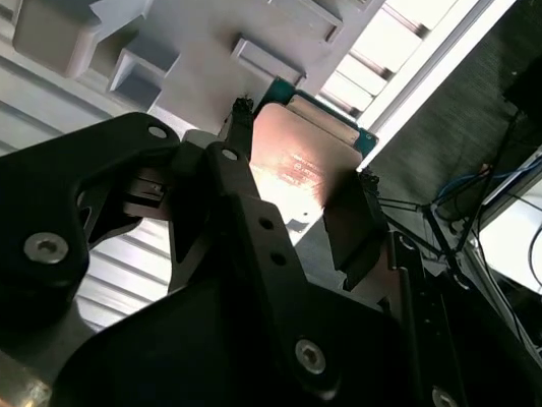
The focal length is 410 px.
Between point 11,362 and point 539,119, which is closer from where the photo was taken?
point 11,362

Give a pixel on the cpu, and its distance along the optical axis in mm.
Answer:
(300, 153), 145 mm

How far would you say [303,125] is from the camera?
0.138m

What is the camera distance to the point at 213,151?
10.7cm

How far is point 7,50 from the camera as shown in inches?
12.27

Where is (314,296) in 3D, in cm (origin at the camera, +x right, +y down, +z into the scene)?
(0.8, 1.7, 7.5)

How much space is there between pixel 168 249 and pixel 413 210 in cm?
107.6

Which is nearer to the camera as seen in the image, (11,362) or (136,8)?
(11,362)

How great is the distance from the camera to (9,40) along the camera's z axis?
1.006 ft

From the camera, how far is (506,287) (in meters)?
1.568

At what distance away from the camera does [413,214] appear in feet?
4.484

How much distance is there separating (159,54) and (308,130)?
0.640 feet

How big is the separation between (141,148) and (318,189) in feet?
0.250

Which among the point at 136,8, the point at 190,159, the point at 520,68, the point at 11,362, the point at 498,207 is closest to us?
the point at 11,362

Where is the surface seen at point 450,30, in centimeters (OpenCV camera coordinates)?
(13.6, -13.1, 29.7)

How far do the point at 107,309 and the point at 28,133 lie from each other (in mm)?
237

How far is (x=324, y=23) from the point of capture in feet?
0.923

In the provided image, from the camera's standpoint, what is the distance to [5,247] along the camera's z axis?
0.199ft
